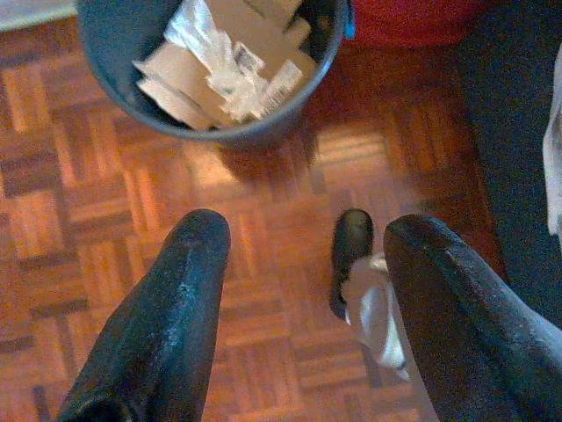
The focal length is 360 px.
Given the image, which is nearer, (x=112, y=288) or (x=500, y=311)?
(x=500, y=311)

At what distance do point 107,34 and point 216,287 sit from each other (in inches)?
17.27

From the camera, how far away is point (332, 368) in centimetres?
63.8

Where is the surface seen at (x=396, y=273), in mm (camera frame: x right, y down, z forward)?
(32, 17, 99)

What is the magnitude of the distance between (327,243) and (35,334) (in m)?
0.586

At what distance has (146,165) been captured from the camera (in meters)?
0.662

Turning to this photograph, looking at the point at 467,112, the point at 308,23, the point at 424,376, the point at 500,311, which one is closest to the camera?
the point at 500,311

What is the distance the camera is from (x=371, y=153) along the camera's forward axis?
63.8 centimetres

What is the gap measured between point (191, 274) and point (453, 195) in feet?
2.129

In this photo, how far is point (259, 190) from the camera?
2.142ft

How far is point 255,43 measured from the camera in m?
0.496

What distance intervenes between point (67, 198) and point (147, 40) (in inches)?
14.29

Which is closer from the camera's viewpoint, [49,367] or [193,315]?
[193,315]

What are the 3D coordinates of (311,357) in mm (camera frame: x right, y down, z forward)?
(55, 263, 642)

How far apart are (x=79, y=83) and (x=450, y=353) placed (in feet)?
2.559

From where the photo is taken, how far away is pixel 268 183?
2.137ft

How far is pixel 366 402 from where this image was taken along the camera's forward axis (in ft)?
2.081

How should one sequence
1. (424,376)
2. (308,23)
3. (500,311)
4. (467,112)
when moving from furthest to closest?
(467,112), (308,23), (424,376), (500,311)

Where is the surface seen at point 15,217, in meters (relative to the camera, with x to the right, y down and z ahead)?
(-0.516, 0.010, 0.685)

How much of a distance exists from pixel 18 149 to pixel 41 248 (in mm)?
199

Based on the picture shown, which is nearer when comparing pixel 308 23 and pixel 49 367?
pixel 308 23

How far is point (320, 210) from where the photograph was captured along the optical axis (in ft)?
2.113

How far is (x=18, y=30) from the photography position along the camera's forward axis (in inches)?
26.51
